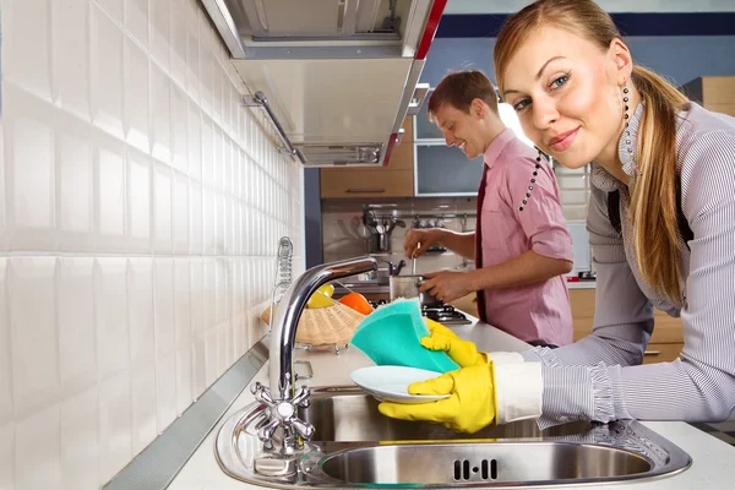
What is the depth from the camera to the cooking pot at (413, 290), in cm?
221.1
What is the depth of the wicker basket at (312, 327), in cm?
152.3
